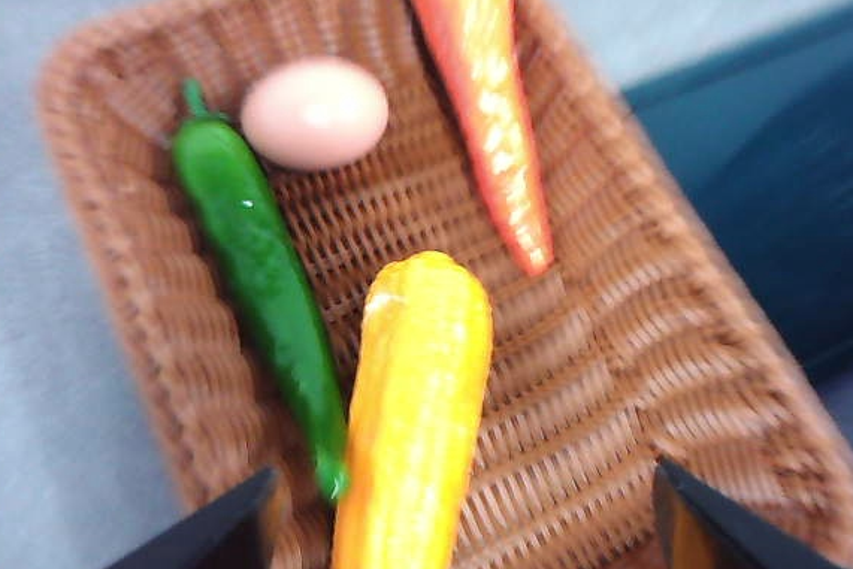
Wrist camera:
- Tapping the pinkish egg @ (x=314, y=112) on its left side as the camera sees it: will that move the pinkish egg @ (x=314, y=112) away from the carrot?
A. no
B. yes
- A
- In the camera view, which side of the green cucumber, left or right, faces away from the gripper?
A. left
B. right
- A
- Which direction, left or right as seen in the image, should the green cucumber be nudged to get it farther from the corn?
A. right
B. left
- B
- Moving from the pinkish egg @ (x=314, y=112) to the carrot, does the horizontal pixel coordinate increase?
A. yes
B. no
- A
